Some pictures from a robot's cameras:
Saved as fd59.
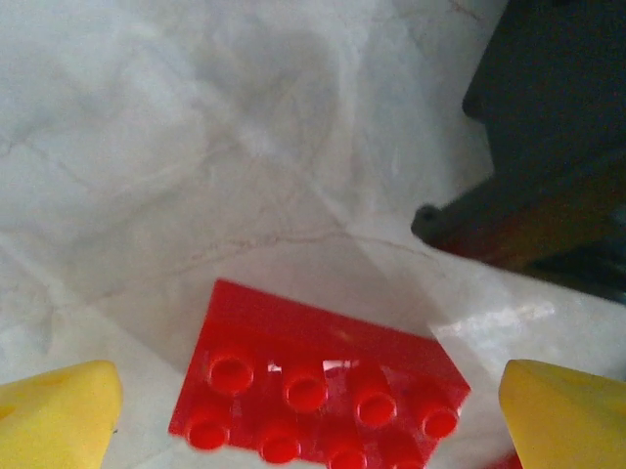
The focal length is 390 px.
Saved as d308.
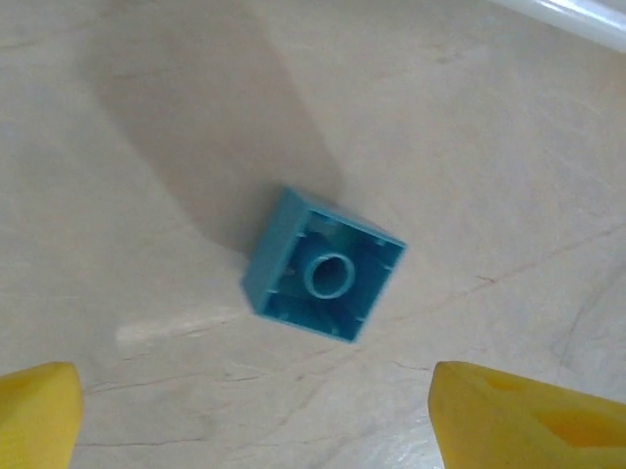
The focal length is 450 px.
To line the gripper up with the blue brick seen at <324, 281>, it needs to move 19mm right.
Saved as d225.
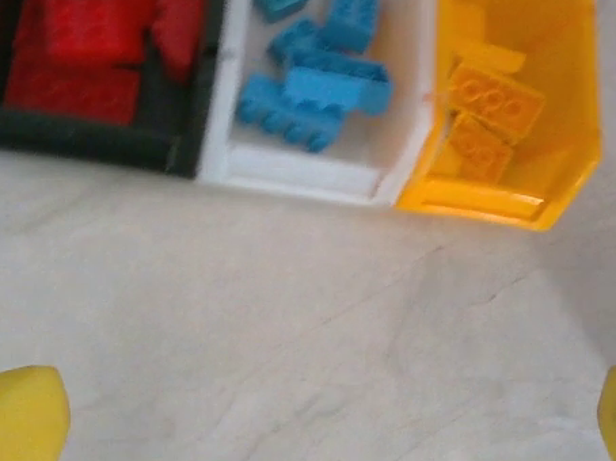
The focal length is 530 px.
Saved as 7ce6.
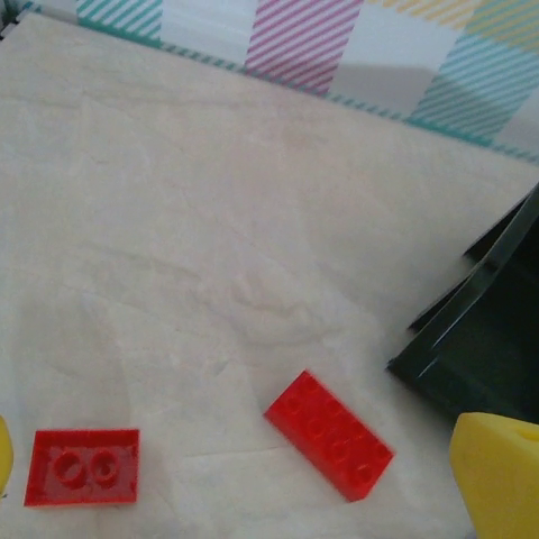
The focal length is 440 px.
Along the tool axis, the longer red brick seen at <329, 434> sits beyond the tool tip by 101mm.
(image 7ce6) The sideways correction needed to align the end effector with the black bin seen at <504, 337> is 192mm right.
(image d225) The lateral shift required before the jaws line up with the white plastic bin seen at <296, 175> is 19mm left.
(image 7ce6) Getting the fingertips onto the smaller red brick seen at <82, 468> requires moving 67mm left, 98mm down and 73mm forward.
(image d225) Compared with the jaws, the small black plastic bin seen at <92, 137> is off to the left.
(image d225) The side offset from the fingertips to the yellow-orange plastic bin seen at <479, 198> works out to 98mm right.
